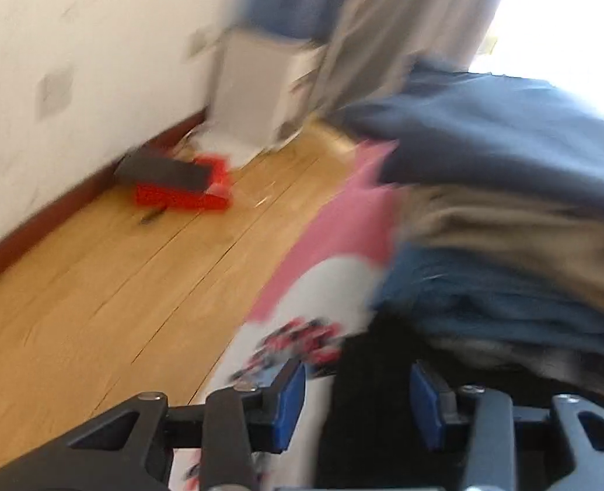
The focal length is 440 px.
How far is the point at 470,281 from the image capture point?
0.218m

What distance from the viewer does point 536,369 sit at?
0.745 ft

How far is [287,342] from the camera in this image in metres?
0.276

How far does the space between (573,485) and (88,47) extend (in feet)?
3.284

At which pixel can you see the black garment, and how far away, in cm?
(373, 429), 16.6 cm

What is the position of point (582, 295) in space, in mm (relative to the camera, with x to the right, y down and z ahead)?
(154, 27, 203)

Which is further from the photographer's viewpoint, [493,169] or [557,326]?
[557,326]

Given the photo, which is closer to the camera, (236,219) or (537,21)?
(236,219)

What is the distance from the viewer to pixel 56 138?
0.829 metres

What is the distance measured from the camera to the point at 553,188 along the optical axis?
17.5 cm

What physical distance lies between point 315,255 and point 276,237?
751 millimetres

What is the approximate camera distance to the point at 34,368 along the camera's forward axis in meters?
0.668

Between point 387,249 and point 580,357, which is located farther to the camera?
point 387,249

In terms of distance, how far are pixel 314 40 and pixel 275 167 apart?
17.19 inches

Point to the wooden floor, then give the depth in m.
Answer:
(63,289), 0.817 m

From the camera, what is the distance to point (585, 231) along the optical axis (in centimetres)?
18.0

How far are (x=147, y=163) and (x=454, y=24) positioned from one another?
1058 millimetres

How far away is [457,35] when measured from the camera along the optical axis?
49.93 inches

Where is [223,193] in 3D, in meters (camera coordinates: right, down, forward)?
(-0.204, -0.134, 1.107)
